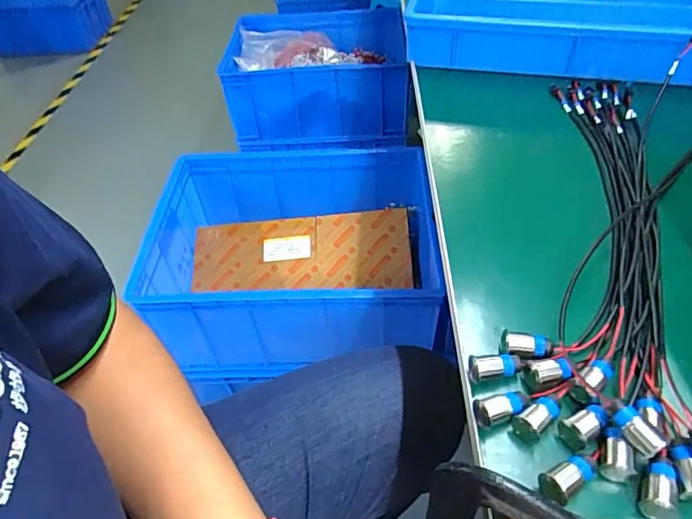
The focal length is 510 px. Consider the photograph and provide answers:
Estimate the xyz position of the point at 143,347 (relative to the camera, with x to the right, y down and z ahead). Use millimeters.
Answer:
(-137, 59, 341)

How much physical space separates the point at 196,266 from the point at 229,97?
584 mm

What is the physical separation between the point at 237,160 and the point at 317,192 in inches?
7.24

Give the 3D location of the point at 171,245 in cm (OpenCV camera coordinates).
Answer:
(-34.3, -2.8, 99.6)

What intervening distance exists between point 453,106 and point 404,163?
0.278 m

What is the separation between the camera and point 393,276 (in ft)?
3.328

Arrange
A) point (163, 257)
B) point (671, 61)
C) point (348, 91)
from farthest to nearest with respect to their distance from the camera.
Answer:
point (348, 91)
point (163, 257)
point (671, 61)

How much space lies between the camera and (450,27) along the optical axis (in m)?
0.636

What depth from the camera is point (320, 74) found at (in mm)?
1353

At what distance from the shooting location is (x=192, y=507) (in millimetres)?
285

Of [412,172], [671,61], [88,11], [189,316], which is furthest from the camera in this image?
[88,11]

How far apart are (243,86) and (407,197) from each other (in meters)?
0.598

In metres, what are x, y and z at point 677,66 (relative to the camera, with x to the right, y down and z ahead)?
(0.399, -0.233, 0.608)

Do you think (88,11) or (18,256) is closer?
(18,256)

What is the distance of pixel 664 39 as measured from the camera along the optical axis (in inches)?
23.17

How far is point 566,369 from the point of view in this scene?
1.192 ft

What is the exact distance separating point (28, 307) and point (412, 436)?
467mm

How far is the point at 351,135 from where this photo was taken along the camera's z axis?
1.465 metres

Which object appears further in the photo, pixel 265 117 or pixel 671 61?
pixel 265 117

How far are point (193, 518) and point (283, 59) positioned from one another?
1.513 m

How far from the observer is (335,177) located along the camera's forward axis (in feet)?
3.590

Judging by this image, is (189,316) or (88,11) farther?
(88,11)

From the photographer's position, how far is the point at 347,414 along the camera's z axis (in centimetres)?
52.6
